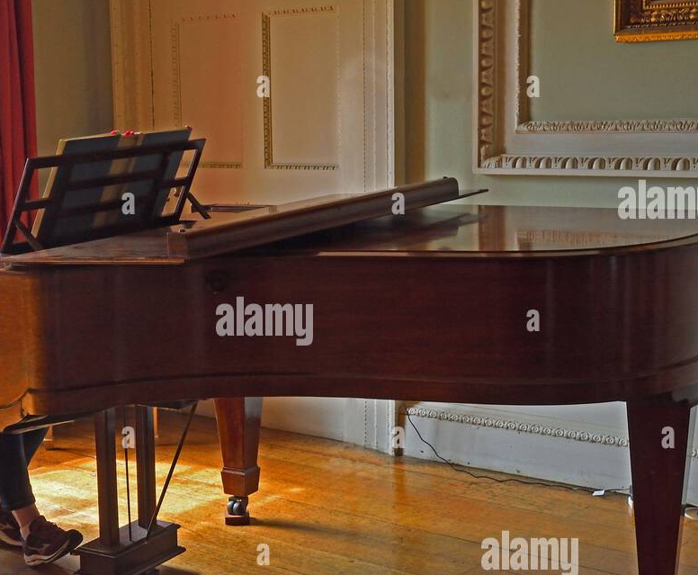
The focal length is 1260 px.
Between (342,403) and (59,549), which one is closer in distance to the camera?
(59,549)

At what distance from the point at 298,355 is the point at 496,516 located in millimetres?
1494

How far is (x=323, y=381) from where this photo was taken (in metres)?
2.44

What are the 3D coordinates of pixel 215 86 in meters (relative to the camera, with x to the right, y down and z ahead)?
(-0.51, -0.76, 4.86)

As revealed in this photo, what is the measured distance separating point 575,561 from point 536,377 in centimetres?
117

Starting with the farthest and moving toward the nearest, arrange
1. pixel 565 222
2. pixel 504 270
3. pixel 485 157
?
pixel 485 157, pixel 565 222, pixel 504 270

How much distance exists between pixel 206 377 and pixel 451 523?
1437mm

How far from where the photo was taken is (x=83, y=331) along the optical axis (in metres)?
2.38

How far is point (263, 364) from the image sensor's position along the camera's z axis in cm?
244

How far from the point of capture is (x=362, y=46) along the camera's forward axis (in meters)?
4.43

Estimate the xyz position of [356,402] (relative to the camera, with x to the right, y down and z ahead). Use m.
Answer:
(0.03, 0.41, 4.52)

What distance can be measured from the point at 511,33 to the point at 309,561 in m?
1.83

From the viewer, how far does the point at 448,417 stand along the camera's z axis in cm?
431

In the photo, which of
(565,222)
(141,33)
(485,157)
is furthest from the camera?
(141,33)

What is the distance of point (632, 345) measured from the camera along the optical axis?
241 cm

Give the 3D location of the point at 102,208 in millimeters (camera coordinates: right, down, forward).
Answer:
(-533, -172, 2728)

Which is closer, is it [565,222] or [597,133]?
[565,222]

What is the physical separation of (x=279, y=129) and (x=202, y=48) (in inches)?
18.5

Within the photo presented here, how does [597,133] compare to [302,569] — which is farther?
[597,133]

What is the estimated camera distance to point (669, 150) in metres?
3.84

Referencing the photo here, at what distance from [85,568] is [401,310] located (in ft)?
4.01

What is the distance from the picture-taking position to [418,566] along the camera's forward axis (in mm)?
3306

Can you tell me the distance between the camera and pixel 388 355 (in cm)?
241
